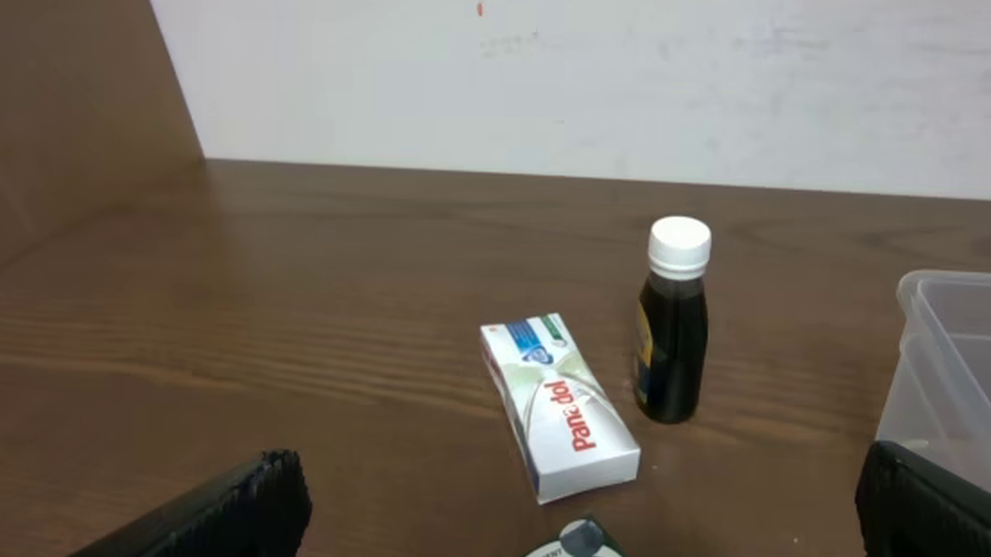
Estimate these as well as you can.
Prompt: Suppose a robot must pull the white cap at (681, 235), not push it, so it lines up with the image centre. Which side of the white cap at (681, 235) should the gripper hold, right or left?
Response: left

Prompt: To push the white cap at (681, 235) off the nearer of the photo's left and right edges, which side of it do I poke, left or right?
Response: left

